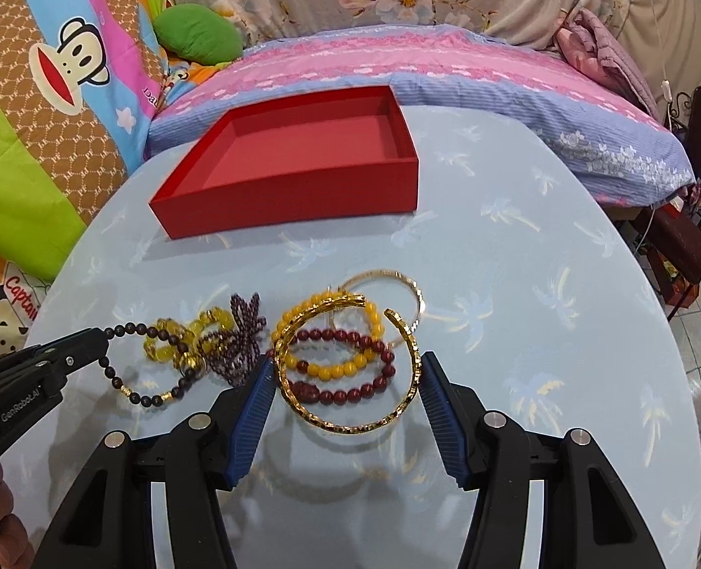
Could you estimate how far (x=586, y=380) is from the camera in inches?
5.65

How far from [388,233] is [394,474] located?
17.2 centimetres

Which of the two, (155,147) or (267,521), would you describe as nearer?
(267,521)

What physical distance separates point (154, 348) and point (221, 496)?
119 millimetres

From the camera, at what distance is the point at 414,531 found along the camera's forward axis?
11.2cm

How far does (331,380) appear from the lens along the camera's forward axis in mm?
170

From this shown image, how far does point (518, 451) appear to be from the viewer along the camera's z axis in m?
0.06

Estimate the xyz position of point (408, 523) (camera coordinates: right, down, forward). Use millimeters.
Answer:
(29, 117, 116)

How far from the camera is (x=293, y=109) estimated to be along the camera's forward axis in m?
0.39

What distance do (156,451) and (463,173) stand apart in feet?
1.04

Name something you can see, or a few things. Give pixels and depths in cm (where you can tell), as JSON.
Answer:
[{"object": "yellow glassy beads", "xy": [167, 344], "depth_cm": 19.4}, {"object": "yellow bead bracelet", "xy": [331, 369]}, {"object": "thin gold bangle", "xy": [396, 284]}, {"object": "dark red bead bracelet", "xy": [353, 394]}, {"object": "red box", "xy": [296, 160], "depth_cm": 32.9}]

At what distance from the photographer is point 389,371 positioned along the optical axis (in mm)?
163

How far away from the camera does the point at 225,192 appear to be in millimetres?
227

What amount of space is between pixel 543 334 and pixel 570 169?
471 millimetres

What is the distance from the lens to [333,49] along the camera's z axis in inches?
26.94

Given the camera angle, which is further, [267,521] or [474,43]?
[474,43]

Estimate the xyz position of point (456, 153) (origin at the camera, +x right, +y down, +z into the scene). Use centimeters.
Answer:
(11.9, -14.6, 30.7)
